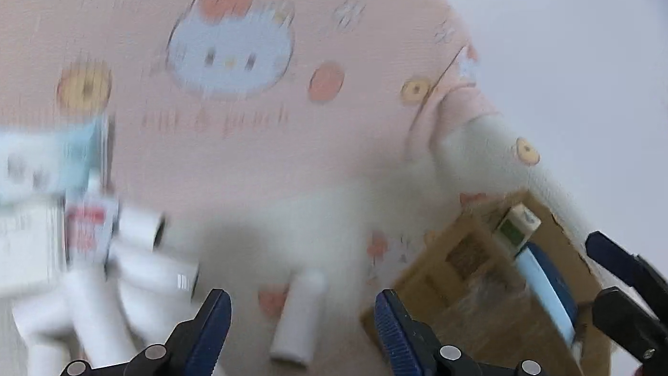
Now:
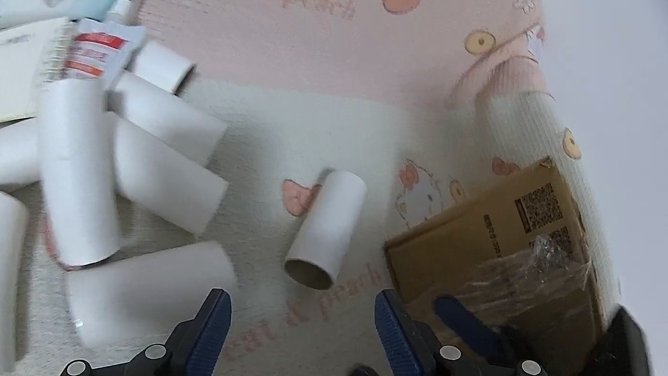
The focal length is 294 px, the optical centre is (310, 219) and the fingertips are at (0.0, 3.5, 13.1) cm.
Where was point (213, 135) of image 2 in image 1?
[191, 272]
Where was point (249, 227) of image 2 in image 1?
[236, 336]
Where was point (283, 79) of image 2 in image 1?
[242, 199]
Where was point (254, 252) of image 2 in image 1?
[243, 354]
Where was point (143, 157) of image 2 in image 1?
[144, 306]
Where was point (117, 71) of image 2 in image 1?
[106, 241]
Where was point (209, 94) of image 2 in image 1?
[182, 233]
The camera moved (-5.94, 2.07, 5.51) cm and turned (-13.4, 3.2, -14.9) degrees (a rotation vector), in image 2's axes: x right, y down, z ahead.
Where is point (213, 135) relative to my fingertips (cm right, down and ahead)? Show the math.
In image 1: (191, 272)
Lens distortion: too large to triangulate
Depth by eye: about 18.8 cm
Right of the camera: about -6.7 cm
Down from the camera: about -5.8 cm
Offset = (right, down, depth) - fingertips = (-6.7, -5.8, 18.8) - (0.0, 3.5, 13.1) = (-6.7, -9.3, 5.7) cm
Would the fingertips close on that exact spot? no
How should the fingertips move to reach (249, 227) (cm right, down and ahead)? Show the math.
In image 1: (236, 336)
Lens distortion: too large to triangulate
Depth by eye: about 22.1 cm
Right of the camera = (x - centre x) * depth / focal length = (249 - 310) * 22.1 / 294 = -4.6 cm
Down from the camera = (y - centre y) * depth / focal length = (227 - 219) * 22.1 / 294 = 0.6 cm
Offset = (right, down, depth) - fingertips = (-4.6, 0.6, 22.1) - (0.0, 3.5, 13.1) = (-4.6, -2.9, 9.0) cm
Would the fingertips close on that exact spot? no
